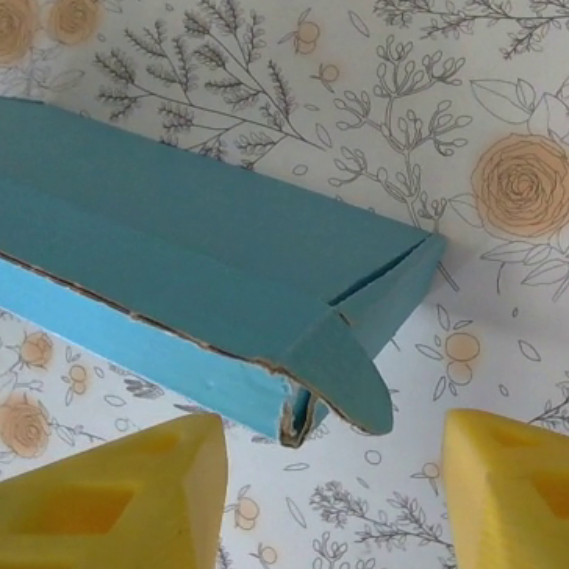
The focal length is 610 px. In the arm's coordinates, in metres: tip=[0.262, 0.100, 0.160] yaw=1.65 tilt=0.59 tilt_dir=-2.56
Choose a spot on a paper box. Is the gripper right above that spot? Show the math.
Paper box: at (250, 293)
Spot straight below the gripper: (355, 417)
Gap right in the image ≈ -0.018 m
Gap up in the image ≈ 0.022 m
Image right, in the arm's axes = (cos(yaw), sin(yaw)) = (cos(1.65), sin(1.65)) = (-0.079, 0.997)
Image up, in the arm's axes = (-sin(yaw), cos(yaw)) = (-0.997, -0.079)
Move = gap right × image right + gap up × image up = -0.018 × (-0.079, 0.997) + 0.022 × (-0.997, -0.079) = (-0.021, -0.020) m
Target = tip + move = (0.262, 0.100) + (-0.021, -0.020) = (0.241, 0.080) m
Length of the move = √((-0.021)² + (-0.020)²) = 0.029 m
Lined up (within 0.02 m)? 0.029 ≥ 0.02, so no
